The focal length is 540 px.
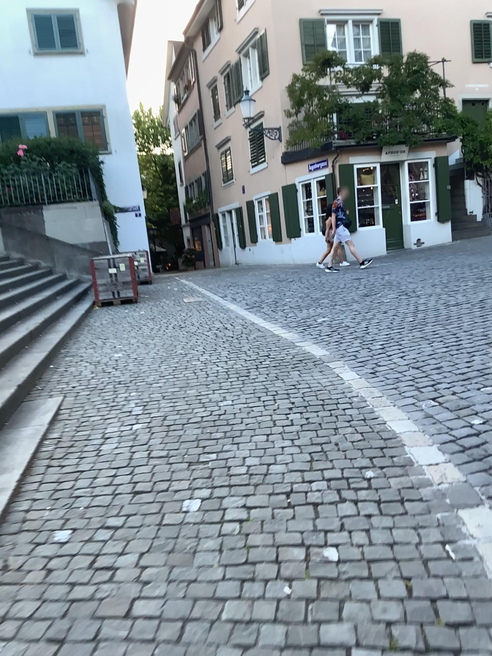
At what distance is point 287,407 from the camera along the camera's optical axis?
12.6 ft

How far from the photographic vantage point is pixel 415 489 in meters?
2.55

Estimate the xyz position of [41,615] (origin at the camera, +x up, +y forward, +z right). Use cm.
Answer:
(-104, 191, -72)

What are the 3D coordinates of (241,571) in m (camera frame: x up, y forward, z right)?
(-0.95, 2.05, -0.02)

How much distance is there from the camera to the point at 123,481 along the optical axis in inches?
113

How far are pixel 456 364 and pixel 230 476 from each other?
7.78 feet

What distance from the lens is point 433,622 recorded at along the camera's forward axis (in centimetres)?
173

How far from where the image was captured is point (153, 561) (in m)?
2.16

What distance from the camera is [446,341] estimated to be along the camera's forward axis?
4977 mm

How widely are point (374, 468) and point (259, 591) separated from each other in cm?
107

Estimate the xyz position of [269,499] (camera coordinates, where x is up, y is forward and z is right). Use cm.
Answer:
(-85, 257, 11)

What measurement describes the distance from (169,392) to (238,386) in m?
0.57

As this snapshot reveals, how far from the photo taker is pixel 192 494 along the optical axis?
2680 millimetres

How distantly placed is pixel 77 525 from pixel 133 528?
0.28m

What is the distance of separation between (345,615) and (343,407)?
2021 millimetres

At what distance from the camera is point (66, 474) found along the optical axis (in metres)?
3.02

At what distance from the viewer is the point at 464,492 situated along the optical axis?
2.49m

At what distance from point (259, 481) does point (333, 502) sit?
16.8 inches
